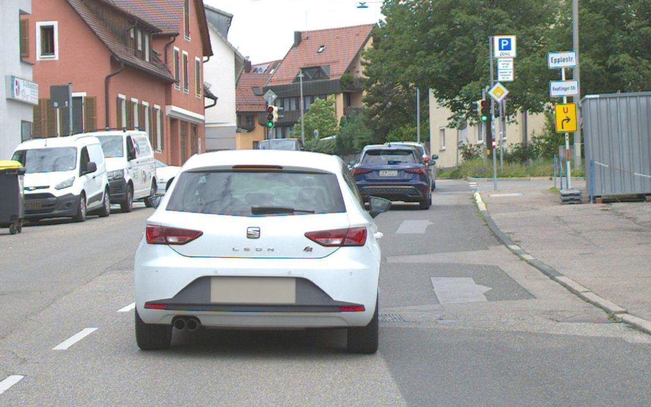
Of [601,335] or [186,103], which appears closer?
[601,335]

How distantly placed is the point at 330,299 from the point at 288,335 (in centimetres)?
39

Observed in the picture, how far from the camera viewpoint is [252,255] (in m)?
12.4

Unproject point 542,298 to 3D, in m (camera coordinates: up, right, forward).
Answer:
(-0.93, 2.14, 18.60)

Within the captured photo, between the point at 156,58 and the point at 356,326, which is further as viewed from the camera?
the point at 156,58

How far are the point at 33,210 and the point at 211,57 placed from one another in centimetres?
4505

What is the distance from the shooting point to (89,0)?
63.9 metres

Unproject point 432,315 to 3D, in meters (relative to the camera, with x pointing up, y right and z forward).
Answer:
(-0.99, 0.95, 16.66)

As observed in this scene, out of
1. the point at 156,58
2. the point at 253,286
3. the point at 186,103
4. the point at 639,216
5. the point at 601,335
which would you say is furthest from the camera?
the point at 186,103

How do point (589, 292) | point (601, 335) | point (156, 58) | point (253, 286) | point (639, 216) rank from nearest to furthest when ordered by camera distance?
1. point (253, 286)
2. point (601, 335)
3. point (589, 292)
4. point (639, 216)
5. point (156, 58)

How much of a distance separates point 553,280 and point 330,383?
30.6ft

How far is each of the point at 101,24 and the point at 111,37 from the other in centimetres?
55

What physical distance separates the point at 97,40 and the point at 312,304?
52646 millimetres

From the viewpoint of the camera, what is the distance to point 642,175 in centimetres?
3822

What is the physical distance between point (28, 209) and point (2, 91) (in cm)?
1407

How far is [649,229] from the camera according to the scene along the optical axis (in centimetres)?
2971

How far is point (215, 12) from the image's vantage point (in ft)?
261

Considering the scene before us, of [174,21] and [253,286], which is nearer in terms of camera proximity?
[253,286]

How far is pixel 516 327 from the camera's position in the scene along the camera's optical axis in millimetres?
15532

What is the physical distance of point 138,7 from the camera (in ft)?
219

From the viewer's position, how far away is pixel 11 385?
11.8 metres

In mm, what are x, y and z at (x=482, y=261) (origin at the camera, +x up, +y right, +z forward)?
(-727, 1969, 23586)

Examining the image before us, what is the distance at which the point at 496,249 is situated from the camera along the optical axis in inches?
1033
